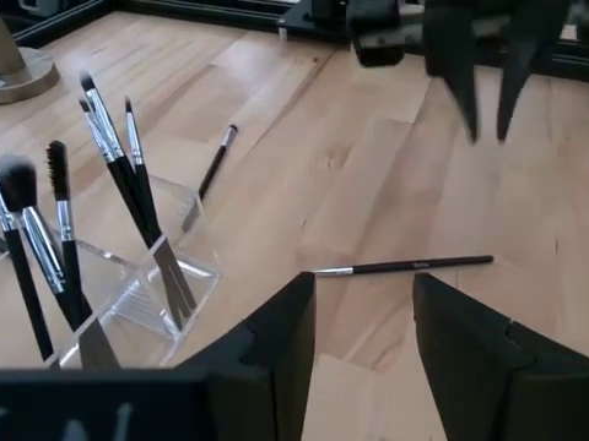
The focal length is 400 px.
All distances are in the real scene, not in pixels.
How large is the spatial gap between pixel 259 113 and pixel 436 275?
0.861 ft

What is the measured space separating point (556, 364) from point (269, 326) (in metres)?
0.05

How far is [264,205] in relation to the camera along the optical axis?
339 mm

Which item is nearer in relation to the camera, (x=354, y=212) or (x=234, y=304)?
(x=234, y=304)

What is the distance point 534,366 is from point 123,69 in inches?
22.65

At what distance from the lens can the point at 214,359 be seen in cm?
6.3

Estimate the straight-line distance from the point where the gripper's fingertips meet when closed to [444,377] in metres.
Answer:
0.03

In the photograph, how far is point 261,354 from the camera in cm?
6.4

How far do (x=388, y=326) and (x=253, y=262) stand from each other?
4.24 inches

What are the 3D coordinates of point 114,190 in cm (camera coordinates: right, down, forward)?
(-15.7, -2.6, 36.3)

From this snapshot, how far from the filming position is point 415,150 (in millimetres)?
378

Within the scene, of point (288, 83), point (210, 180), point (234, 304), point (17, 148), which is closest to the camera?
point (234, 304)

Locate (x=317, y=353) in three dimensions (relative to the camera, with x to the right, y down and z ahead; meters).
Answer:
(0.014, 0.083, 0.246)

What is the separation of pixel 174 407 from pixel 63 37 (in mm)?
713

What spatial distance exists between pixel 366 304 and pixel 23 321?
22.8 centimetres

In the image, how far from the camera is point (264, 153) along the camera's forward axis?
15.27 inches

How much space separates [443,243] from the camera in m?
0.30

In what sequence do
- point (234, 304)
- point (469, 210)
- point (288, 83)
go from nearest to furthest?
point (234, 304), point (469, 210), point (288, 83)

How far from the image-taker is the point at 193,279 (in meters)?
0.28

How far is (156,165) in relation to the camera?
1.259ft

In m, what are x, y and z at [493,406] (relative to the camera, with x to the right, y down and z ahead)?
(0.032, 0.030, 0.061)

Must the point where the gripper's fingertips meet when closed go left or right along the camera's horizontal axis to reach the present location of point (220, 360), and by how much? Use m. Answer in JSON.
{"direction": "left", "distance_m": 0.031}

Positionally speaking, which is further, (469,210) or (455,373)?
(469,210)

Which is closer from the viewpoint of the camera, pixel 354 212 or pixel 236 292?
pixel 236 292

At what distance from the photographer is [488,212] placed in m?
0.32

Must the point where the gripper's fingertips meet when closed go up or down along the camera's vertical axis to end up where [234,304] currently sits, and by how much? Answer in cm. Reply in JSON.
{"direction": "down", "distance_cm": 3.7}

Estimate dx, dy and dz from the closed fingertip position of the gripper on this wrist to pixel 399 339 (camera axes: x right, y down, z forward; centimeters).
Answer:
(4.7, 5.6, 13.9)
